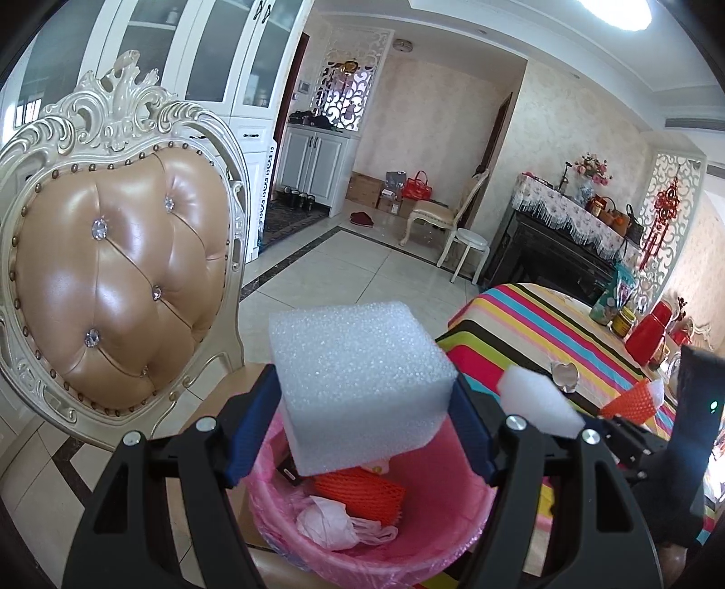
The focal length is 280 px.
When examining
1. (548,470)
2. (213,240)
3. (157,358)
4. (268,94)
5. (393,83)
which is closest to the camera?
(548,470)

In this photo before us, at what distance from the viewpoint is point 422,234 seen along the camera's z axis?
3.381 m

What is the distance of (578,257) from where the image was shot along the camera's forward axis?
6.721 feet

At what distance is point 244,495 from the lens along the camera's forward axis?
1.026 feet

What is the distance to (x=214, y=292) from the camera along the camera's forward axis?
47.3cm

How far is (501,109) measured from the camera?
2812mm

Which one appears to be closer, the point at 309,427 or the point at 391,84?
the point at 309,427

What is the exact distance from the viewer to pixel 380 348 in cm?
11.4

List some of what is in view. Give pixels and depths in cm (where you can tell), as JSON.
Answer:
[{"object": "striped table", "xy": [535, 325], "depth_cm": 58.9}, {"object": "tufted chair", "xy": [113, 272]}, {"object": "pink-lined trash bin", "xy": [453, 515], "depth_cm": 21.0}]

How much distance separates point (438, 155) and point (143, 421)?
13.945ft

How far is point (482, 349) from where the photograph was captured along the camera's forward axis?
45.5 cm

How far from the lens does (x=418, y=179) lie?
150.93 inches

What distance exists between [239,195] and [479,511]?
61.9 cm

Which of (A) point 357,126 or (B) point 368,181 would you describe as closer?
(A) point 357,126

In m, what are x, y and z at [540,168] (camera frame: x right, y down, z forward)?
(1.775, -1.287, 2.133)

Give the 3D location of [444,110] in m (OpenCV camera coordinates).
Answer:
(1.199, -2.703, 3.231)

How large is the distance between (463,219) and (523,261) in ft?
3.242

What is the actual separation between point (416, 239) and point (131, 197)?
10.570 ft
